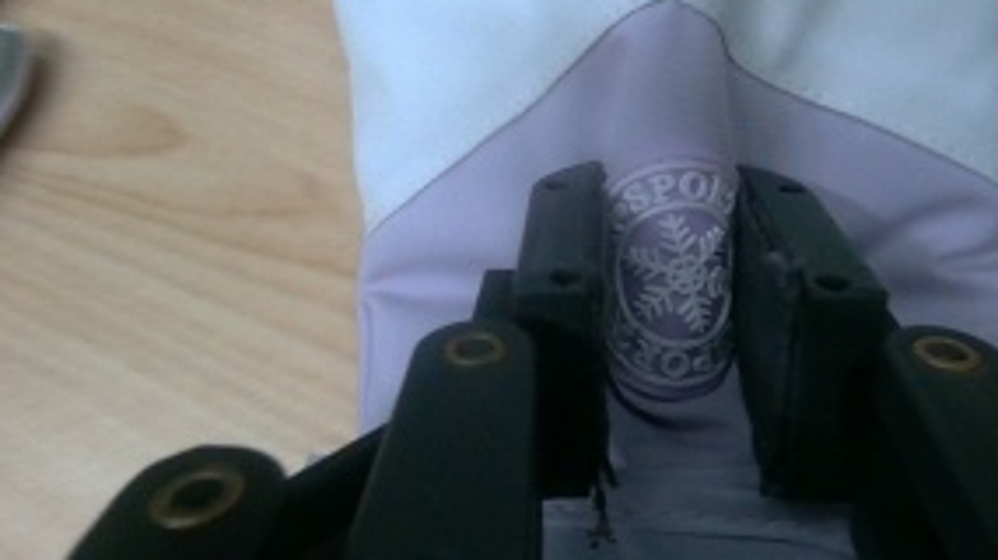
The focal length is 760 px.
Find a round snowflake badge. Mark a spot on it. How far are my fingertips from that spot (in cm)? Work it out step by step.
Where the fingertips would meet: at (650, 243), depth ~ 11.2 cm
Round snowflake badge: at (677, 197), depth ~ 9.2 cm
Forward = object depth - fingertip depth = 9.2 - 11.2 = -2.0 cm
Right of the fingertips ~ 0.2 cm
Down from the fingertips ~ -0.7 cm
Distance = sqrt(forward**2 + right**2 + down**2) = sqrt((-2.0)**2 + 0.2**2 + (-0.7)**2) = 2.1 cm
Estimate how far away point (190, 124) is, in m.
0.15
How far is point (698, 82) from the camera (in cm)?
9.6
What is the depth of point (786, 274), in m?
0.08
